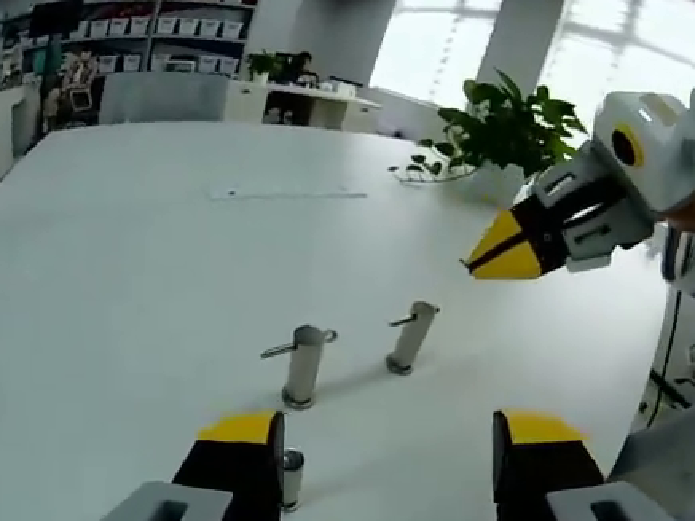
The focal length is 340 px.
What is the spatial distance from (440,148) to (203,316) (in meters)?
0.708

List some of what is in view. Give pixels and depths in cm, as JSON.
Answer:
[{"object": "metal pin", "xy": [292, 475], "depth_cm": 13.0}]

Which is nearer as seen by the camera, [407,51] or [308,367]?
[308,367]

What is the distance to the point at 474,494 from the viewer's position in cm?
18.1

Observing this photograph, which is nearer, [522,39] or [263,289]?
[263,289]

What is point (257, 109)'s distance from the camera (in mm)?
2682

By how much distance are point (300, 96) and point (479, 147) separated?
341.3 cm

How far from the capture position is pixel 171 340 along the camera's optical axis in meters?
0.246

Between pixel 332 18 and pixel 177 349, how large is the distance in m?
5.728

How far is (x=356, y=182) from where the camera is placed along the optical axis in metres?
0.694

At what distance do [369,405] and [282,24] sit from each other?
548.6 centimetres

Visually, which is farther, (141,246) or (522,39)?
(522,39)

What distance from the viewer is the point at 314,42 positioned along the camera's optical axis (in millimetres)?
4531

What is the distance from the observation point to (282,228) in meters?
0.450

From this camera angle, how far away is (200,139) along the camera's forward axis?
2.473ft

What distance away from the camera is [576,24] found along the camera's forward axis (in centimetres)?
168.8

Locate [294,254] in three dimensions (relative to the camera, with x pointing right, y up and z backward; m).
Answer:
(-0.064, 0.008, -0.400)

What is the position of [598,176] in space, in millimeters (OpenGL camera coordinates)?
(169, 60, -177)
